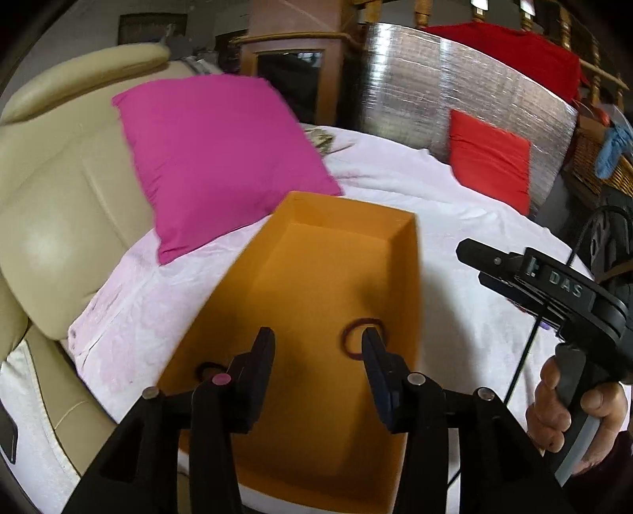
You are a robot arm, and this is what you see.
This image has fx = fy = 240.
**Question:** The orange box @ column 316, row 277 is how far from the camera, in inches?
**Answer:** approx. 12.5 in

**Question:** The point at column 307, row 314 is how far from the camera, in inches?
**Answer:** approx. 10.8 in

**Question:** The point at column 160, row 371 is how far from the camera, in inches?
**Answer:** approx. 8.6 in

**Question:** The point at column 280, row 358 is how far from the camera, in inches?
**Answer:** approx. 9.2 in

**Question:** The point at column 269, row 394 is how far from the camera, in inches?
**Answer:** approx. 8.1 in

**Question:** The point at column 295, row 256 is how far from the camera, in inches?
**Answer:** approx. 13.7 in

